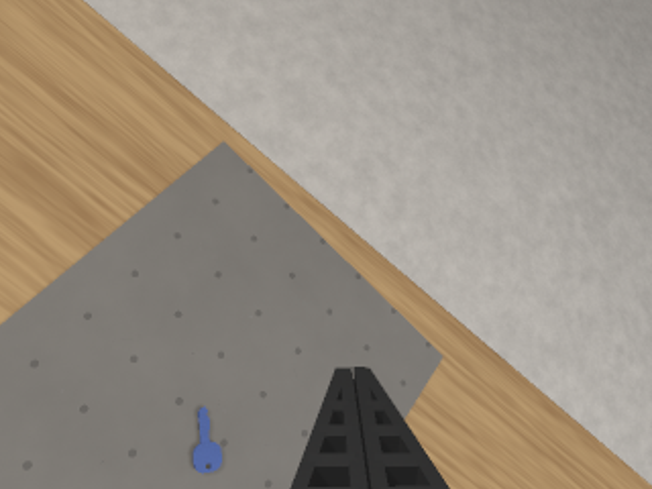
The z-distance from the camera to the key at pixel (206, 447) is 38 centimeters.
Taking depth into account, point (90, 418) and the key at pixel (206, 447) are 8 centimeters apart.
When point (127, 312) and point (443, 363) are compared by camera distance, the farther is point (443, 363).
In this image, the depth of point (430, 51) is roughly 192 centimeters.
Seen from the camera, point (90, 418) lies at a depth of 36 centimeters.
